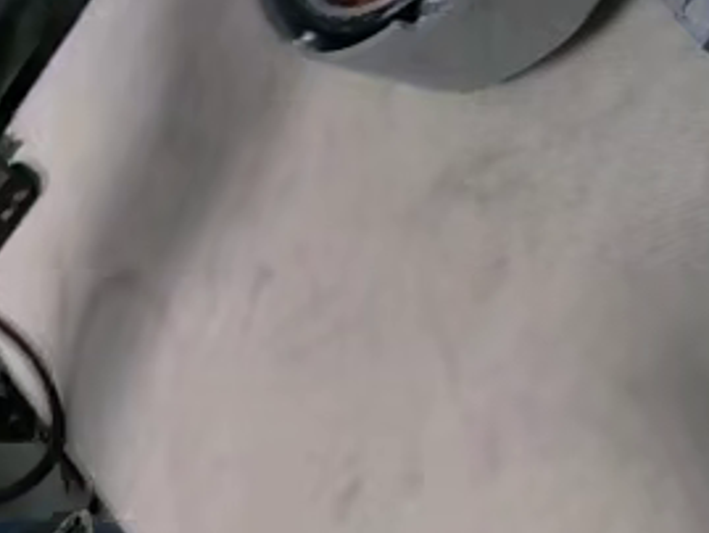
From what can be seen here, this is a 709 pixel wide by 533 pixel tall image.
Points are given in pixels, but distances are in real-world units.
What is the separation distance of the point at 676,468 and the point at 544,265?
36 mm

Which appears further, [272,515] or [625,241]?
[272,515]

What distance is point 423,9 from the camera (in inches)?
5.20

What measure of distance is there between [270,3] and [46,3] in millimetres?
55

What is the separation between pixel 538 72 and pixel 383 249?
41 mm

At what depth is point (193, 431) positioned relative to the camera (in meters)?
0.232

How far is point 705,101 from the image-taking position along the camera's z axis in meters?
0.131

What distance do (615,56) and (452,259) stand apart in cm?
3.9

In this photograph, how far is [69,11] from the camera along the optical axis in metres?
0.201

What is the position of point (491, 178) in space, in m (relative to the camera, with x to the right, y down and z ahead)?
(0.020, -0.013, 0.162)

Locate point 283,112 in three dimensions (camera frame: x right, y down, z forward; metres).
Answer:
(-0.015, -0.031, 0.217)

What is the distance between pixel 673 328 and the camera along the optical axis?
130mm

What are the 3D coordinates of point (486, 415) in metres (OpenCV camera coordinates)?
(0.020, 0.022, 0.155)

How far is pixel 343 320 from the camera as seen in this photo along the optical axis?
0.189m

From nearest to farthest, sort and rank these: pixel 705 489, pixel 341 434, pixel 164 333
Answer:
pixel 705 489 < pixel 341 434 < pixel 164 333

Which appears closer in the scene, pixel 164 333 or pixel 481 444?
pixel 481 444

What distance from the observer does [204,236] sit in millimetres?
237

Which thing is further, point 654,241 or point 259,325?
point 259,325

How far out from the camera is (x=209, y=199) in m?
0.238

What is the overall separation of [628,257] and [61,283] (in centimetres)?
20.6

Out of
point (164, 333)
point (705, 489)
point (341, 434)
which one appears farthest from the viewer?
point (164, 333)

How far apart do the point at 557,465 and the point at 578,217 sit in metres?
0.034

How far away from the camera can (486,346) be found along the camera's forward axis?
157 millimetres
